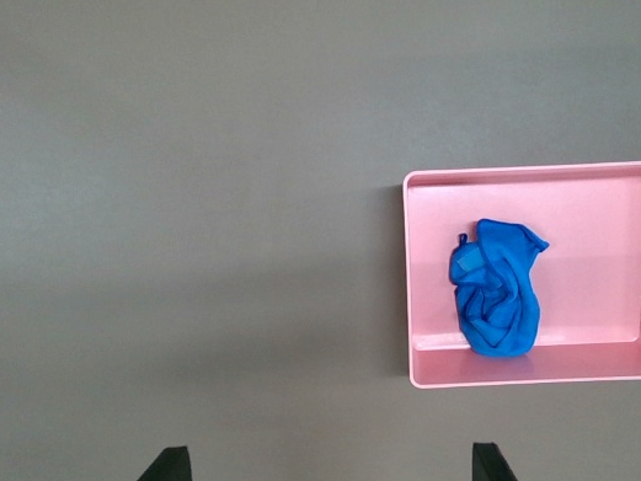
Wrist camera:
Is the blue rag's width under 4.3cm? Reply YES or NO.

NO.

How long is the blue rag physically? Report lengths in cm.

16.5

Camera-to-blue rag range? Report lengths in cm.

58.9

